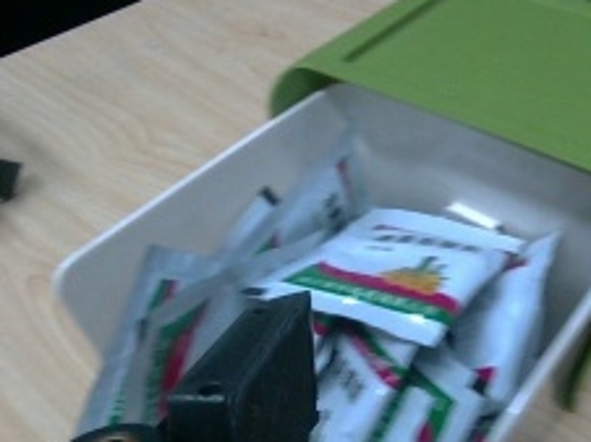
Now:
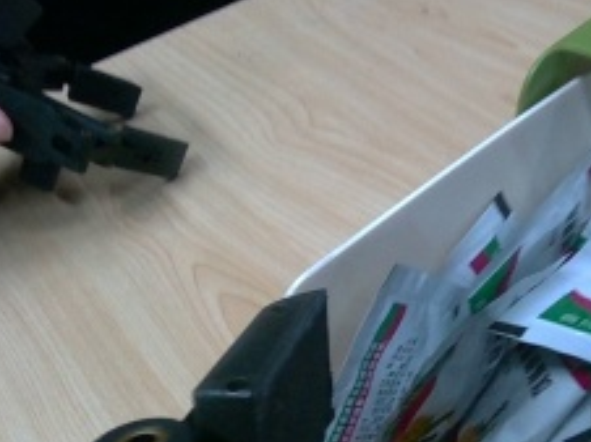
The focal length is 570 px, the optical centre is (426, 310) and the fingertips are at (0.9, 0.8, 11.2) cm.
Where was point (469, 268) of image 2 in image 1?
[241, 249]
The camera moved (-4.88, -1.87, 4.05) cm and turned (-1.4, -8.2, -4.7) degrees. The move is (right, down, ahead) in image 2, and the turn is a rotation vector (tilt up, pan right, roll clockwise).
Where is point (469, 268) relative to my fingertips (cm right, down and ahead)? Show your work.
Match in image 1: (241, 249)
Lens distortion: small
With the camera's turn undone = (241, 249) rotated by (1.4, 8.2, 4.7) degrees = (333, 226)
Parallax in x = 333 - 469 = -136 px
Pixels from centre = 333 - 426 = -93 px
Depth = (focal length · move right - pixels from centre · move ahead) / parallax = (570 · (-4.88) - (-93) · 4.05) / (-136) = (-2781.6 - (-376.65)) / (-136) = -2404.95 / (-136) = 17.7 cm
Right of the camera = (x - centre x) · depth / focal length = (469 - 426) · 17.7 / 570 = 1.3 cm
Down from the camera = (y - centre y) · depth / focal length = (268 - 310) · 17.7 / 570 = -1.3 cm
From the fingertips = (right, down, depth) - fingertips = (1.3, -1.3, 17.7) - (0.9, 0.8, 11.2) = (0.4, -2.1, 6.5) cm
Would the fingertips close on that exact spot? no
